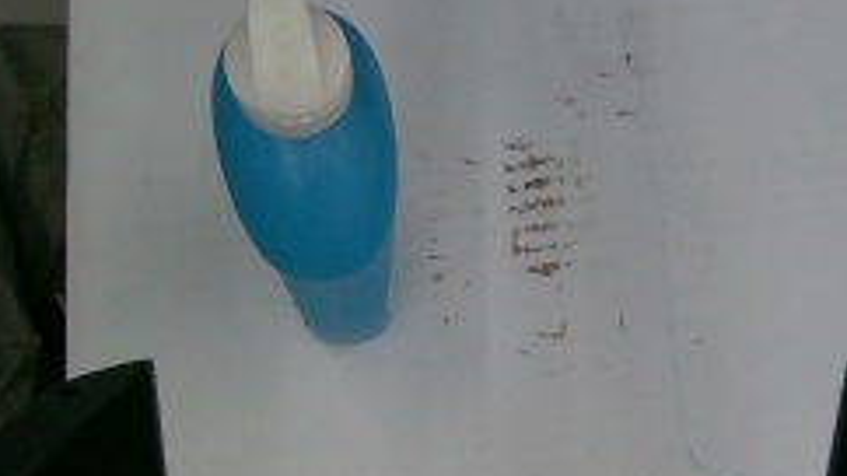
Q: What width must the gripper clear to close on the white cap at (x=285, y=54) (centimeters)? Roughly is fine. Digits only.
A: 3
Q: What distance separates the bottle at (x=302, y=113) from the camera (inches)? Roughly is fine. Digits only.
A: 8
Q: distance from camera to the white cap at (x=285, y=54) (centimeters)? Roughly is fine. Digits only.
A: 19
